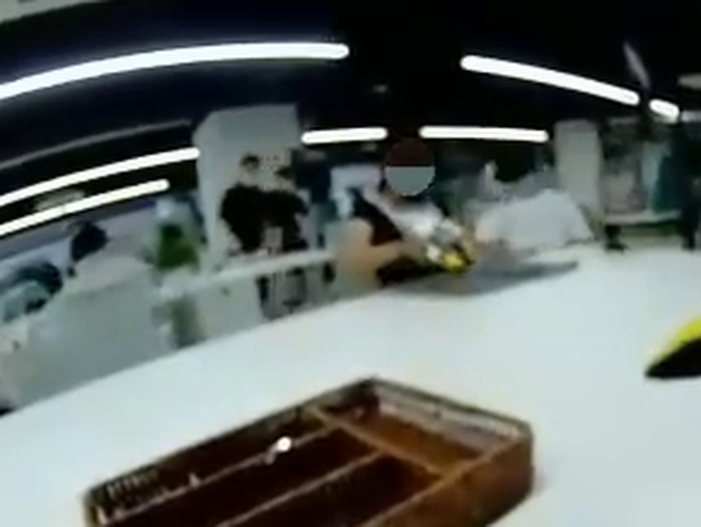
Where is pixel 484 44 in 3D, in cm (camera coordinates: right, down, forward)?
(108.2, -199.0, 413.1)

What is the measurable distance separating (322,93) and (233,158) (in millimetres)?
1004

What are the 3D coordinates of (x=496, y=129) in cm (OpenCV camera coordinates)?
(133.9, -133.8, 467.5)

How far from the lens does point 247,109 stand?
4570mm

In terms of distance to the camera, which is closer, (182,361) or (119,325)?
(182,361)

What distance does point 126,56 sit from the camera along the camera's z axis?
3.408m

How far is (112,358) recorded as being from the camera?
6.021ft

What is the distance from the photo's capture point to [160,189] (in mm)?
4486

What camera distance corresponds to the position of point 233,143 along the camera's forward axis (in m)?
4.530

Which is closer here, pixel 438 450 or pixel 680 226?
pixel 438 450

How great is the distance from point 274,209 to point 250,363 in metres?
3.340

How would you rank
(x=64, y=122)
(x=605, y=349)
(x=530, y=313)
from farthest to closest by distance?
(x=64, y=122)
(x=530, y=313)
(x=605, y=349)

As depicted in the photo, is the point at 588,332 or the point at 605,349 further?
the point at 588,332

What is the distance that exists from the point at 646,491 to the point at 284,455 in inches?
12.71

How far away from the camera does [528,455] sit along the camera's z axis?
37.2cm

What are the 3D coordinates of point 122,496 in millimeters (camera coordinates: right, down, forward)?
(-231, 209, 424)

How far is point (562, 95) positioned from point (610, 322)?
4196 mm

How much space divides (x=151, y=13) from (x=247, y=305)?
7.280 feet

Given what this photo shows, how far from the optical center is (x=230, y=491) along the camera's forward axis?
409 millimetres

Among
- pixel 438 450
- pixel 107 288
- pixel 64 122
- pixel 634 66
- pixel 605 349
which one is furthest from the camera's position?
pixel 64 122

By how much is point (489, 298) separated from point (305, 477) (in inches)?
35.13

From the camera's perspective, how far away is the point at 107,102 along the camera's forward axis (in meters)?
4.131

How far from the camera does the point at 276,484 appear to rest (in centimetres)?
43.2
